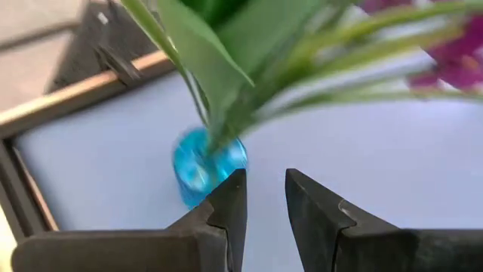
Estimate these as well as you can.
**Question:** Camera view: the blue vase at (198, 162) left or right of the gripper?
**Answer:** left

**Question:** What is the forward (approach-axis) distance from the jaw tips to the blue vase at (198, 162)? Use inches. No need to be exact.
**Answer:** 3 in

